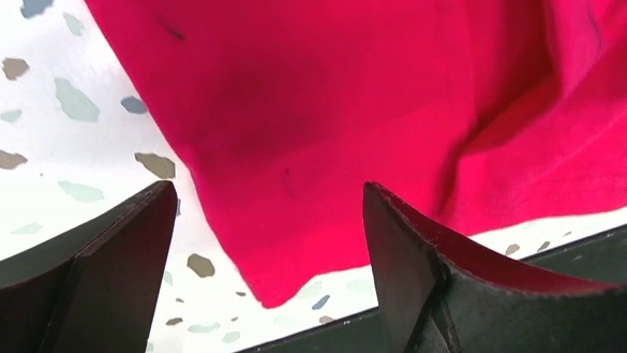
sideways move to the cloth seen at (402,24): Right: 5.0cm
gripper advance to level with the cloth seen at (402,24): 4.8cm
